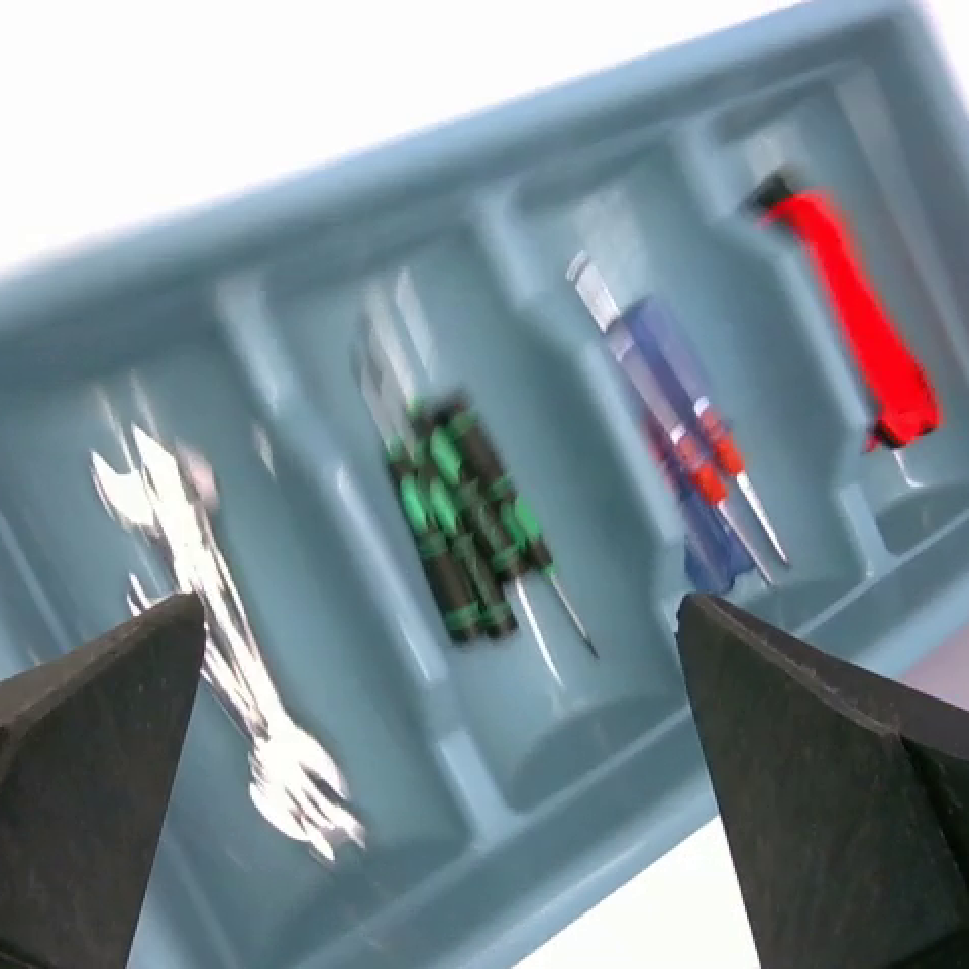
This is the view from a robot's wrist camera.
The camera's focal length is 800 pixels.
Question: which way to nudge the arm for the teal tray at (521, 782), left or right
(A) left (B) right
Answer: B

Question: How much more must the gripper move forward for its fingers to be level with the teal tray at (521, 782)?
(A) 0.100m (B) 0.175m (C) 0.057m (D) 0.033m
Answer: C

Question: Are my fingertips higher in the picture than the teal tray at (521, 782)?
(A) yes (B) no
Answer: A

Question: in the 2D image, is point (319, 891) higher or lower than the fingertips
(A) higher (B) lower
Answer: B

